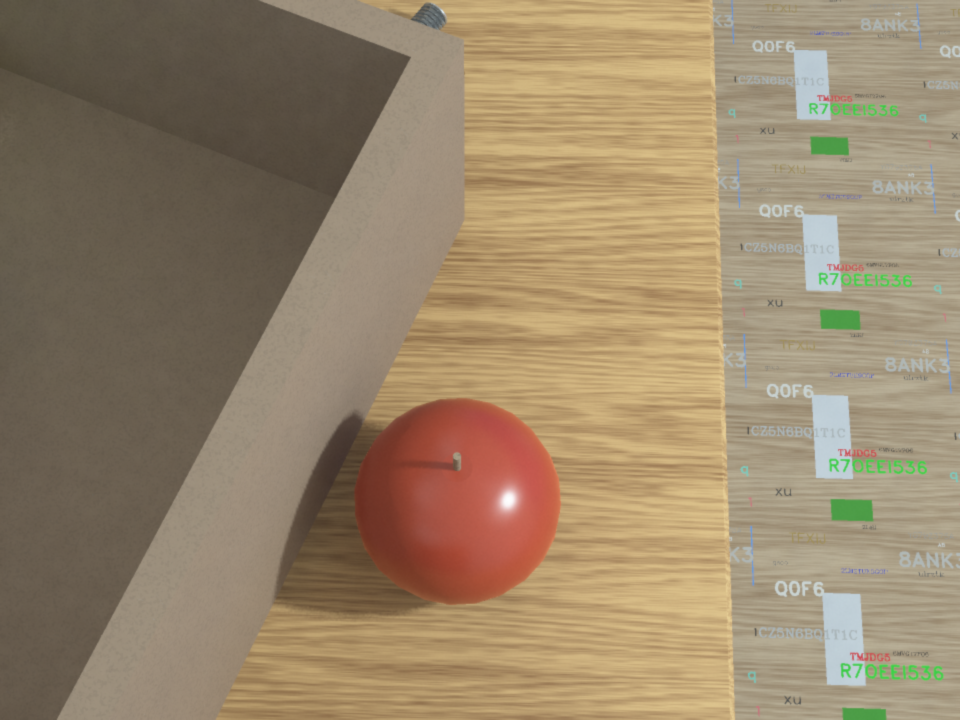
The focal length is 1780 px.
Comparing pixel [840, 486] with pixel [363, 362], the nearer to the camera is pixel [363, 362].
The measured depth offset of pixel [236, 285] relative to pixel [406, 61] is 93 mm.
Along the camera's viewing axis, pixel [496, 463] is 573 mm out.
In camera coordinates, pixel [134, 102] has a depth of 680 mm.
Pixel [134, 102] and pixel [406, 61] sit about 154 mm from each other.
